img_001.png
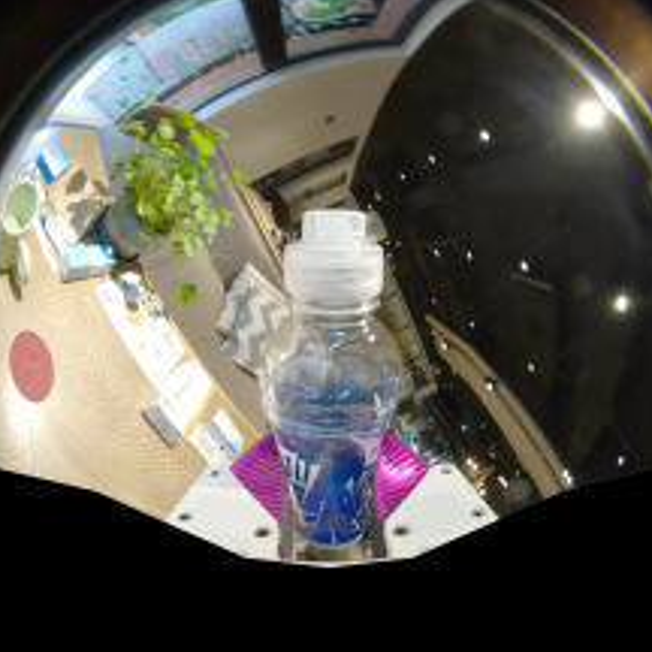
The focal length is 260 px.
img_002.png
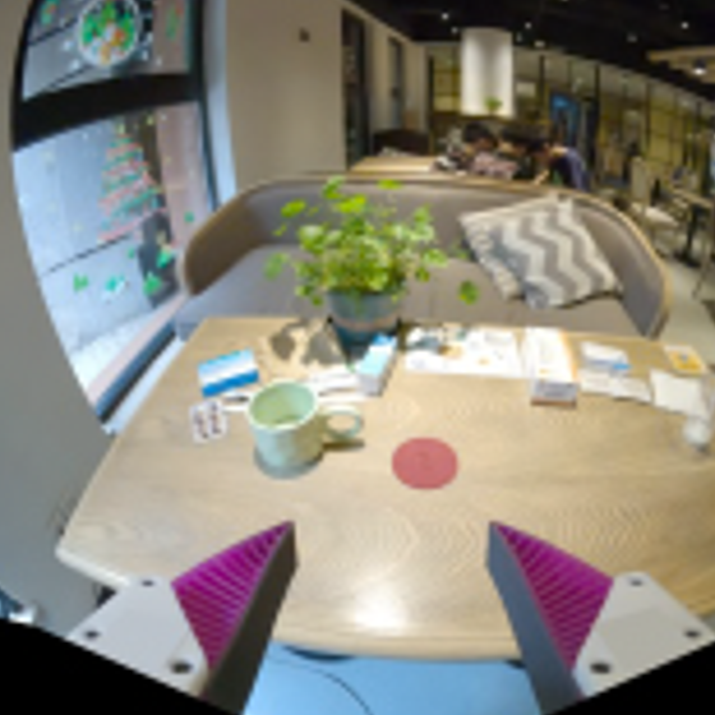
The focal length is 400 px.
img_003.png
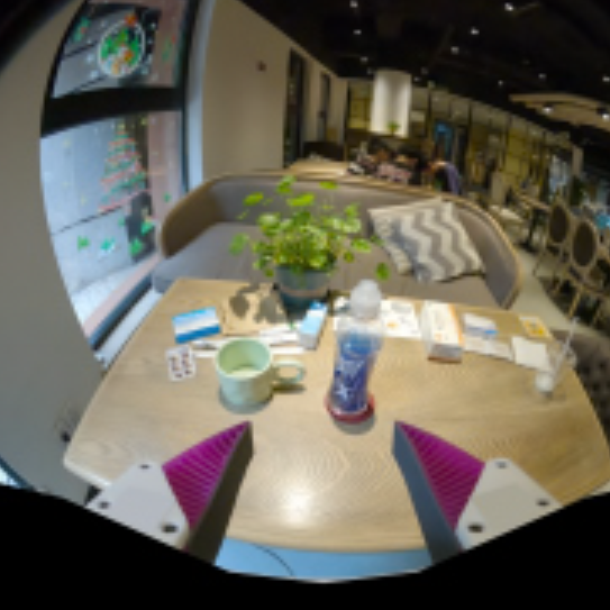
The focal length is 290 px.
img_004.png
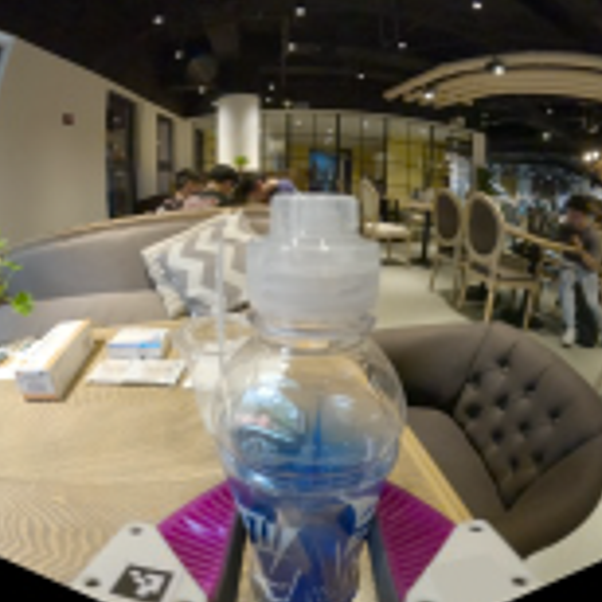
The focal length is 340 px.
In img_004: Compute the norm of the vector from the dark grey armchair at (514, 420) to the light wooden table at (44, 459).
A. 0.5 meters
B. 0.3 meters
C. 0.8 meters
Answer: C. 0.8 meters
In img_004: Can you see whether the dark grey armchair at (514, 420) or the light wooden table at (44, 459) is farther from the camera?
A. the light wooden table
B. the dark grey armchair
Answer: B. the dark grey armchair
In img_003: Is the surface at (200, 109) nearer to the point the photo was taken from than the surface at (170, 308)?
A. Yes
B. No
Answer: B. No
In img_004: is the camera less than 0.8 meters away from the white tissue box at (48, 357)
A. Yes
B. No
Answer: A. Yes
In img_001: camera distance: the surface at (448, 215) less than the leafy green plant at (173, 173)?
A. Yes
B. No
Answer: B. No
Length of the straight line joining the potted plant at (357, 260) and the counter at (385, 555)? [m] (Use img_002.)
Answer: 0.5 meters
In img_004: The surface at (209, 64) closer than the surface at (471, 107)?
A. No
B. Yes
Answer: B. Yes
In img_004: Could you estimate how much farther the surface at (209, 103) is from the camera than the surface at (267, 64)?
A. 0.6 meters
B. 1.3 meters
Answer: B. 1.3 meters
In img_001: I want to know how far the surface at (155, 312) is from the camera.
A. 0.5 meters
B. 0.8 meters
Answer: A. 0.5 meters
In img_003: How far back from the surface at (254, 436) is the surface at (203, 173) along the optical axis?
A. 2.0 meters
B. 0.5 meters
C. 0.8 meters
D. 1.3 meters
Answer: D. 1.3 meters
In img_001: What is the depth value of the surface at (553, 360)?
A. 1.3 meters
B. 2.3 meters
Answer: B. 2.3 meters
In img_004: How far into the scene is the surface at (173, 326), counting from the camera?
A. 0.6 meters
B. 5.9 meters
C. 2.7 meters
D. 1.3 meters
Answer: A. 0.6 meters
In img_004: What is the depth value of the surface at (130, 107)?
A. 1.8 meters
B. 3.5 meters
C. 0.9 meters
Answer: B. 3.5 meters
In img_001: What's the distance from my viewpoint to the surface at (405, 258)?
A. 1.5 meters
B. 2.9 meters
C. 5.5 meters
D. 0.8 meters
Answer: C. 5.5 meters
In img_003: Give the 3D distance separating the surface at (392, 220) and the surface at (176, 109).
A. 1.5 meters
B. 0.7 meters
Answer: A. 1.5 meters
